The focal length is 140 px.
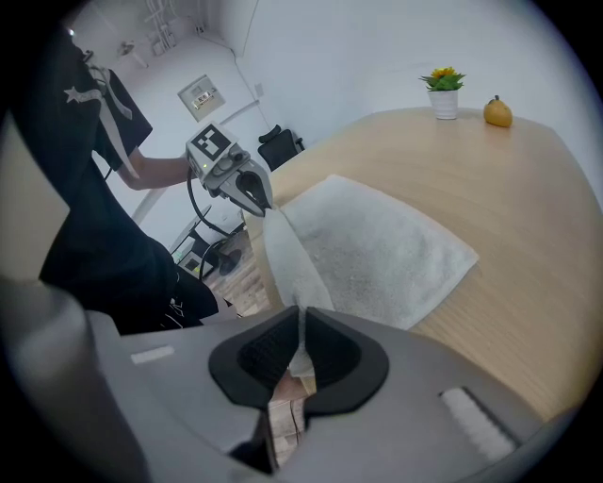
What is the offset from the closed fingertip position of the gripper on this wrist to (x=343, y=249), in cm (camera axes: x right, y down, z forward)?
(5.5, -3.8, 6.4)

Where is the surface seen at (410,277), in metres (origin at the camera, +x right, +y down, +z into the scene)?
(0.098, 0.038, 0.111)

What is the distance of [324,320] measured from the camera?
0.09 meters

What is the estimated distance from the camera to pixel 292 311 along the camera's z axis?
0.10 metres

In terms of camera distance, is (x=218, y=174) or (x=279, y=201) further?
(x=279, y=201)

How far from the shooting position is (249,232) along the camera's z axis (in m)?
0.34

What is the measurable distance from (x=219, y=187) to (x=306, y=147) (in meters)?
1.82

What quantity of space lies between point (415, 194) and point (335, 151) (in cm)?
36.3

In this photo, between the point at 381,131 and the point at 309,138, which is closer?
the point at 381,131

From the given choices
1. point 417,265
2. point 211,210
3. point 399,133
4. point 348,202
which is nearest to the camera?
point 417,265

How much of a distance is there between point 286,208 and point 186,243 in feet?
7.47

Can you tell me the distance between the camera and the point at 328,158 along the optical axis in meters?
0.43

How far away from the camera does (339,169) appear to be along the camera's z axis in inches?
12.98

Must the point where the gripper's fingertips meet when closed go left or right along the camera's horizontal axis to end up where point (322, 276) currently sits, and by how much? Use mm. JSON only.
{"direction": "right", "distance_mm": 28}

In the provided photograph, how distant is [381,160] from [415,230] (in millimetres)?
213

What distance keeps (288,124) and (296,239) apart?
2.03 meters

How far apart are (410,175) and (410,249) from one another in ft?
0.50

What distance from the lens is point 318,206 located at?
25.6 centimetres

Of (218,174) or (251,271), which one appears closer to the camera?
(218,174)

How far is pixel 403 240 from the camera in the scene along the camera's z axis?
0.449 ft

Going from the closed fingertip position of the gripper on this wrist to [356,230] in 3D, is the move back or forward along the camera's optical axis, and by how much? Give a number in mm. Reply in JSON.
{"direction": "forward", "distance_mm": 72}

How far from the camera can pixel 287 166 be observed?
0.60 m

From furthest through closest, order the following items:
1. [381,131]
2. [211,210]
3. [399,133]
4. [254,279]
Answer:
[211,210], [254,279], [381,131], [399,133]

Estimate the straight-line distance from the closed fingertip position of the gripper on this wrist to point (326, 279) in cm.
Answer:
5.9

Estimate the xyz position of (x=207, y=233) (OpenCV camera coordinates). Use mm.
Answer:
(-1595, -56, 2088)

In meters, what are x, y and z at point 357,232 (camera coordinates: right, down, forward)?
(0.068, -0.006, 0.176)

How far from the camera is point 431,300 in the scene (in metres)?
0.09
